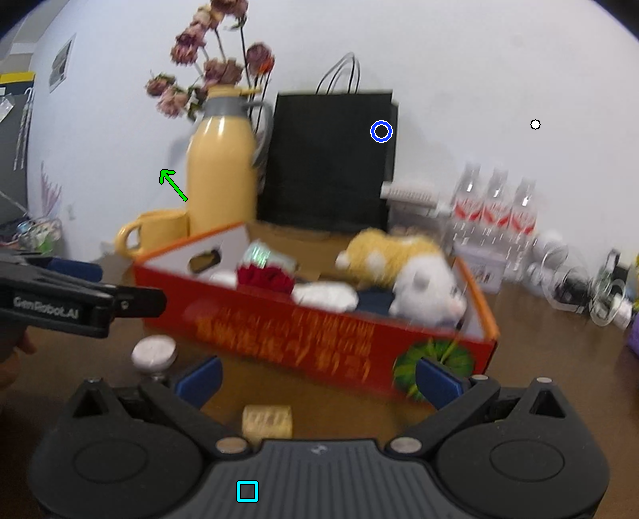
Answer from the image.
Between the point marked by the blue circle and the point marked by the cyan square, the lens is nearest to the point marked by the cyan square.
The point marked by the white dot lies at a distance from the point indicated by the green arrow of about 1048 mm.
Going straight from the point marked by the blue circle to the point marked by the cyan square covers 544 mm.
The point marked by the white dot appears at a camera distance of 434 mm.
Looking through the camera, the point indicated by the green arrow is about 824 mm away.
